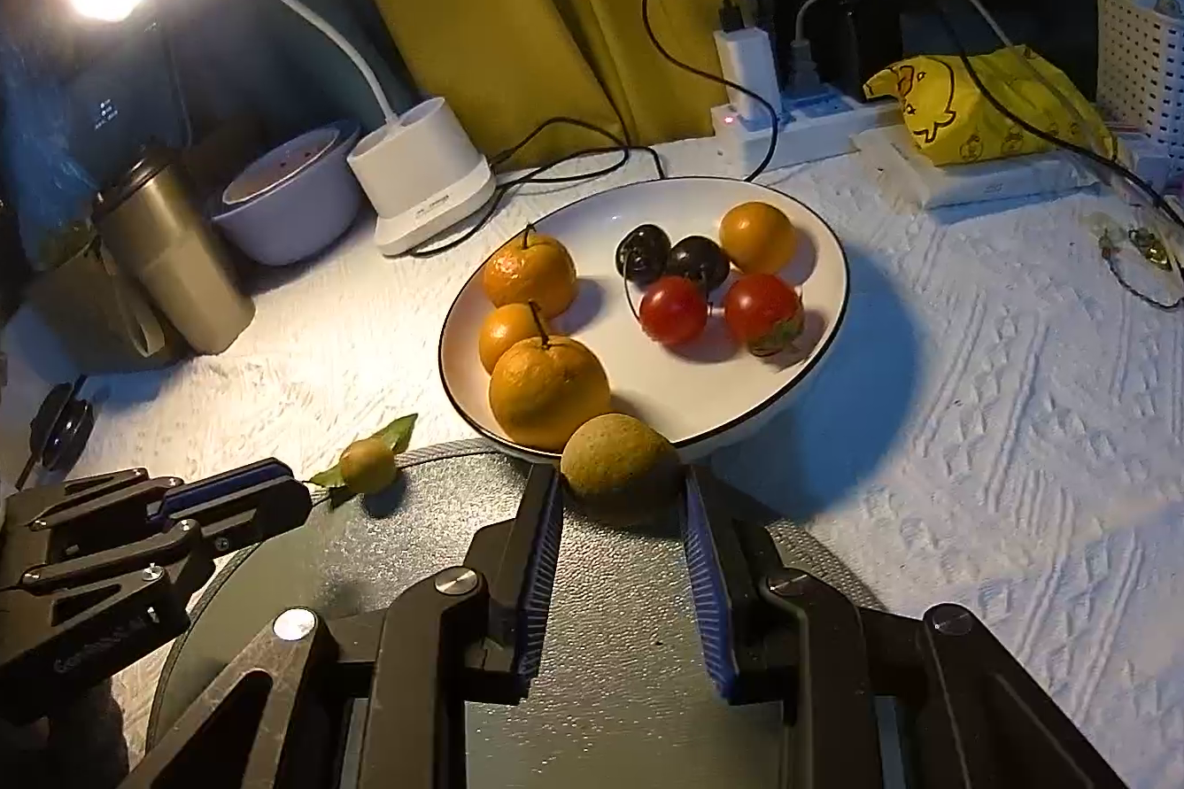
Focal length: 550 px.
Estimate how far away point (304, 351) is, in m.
0.312
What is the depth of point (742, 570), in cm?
8.2
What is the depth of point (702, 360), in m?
0.218
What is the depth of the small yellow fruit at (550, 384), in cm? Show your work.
Physical size ≈ 4.0 cm
Endpoints: (500, 426), (590, 352)
Size in the image = √((590 − 500)² + (426 − 352)²) = 117 px
Depth = focal length × physical size / size in the image = 550 × 4.0 / 117 = 18.8 cm
